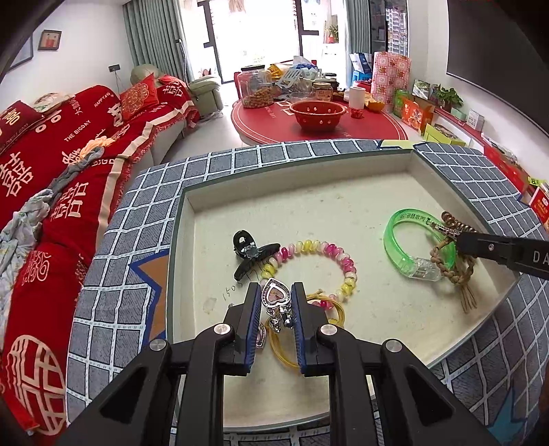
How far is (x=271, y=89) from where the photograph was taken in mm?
825

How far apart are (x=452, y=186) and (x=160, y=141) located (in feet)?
4.97

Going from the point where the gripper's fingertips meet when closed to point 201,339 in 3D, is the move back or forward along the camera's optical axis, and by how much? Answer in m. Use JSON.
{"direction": "back", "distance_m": 0.062}

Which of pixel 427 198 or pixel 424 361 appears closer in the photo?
pixel 424 361

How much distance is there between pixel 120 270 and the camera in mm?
184

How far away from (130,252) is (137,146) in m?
1.02

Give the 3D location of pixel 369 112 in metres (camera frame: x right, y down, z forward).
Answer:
(0.404, -0.536, 0.747)

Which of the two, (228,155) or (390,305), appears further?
(228,155)

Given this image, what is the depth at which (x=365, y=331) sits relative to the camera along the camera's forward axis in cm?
12.7

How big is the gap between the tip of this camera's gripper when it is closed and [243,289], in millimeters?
39

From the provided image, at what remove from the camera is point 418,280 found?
14.4cm

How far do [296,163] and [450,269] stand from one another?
17.8 centimetres

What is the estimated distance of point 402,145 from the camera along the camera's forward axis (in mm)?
300

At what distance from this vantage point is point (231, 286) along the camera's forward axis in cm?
16.2

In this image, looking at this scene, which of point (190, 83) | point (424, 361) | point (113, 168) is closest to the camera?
point (424, 361)

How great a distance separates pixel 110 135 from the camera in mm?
1092

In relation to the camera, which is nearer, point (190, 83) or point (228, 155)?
point (228, 155)

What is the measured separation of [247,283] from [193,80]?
10.604 ft

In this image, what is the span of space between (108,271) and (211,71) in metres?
4.56

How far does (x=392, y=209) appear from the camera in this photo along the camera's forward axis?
200 mm

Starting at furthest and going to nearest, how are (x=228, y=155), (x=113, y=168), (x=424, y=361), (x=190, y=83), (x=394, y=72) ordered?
(x=190, y=83), (x=394, y=72), (x=113, y=168), (x=228, y=155), (x=424, y=361)

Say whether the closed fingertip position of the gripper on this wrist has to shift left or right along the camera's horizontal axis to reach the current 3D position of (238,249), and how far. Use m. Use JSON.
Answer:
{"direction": "left", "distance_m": 0.029}

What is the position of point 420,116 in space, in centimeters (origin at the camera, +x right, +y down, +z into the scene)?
(138.7, -114.7, 145.3)

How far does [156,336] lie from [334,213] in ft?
0.64

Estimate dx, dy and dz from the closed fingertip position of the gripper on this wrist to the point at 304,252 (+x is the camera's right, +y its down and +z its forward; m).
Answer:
(0.023, -0.020, 0.042)

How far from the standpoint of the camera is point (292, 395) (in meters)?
0.11

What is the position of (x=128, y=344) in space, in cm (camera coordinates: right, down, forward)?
(-12.9, 9.5, 13.2)
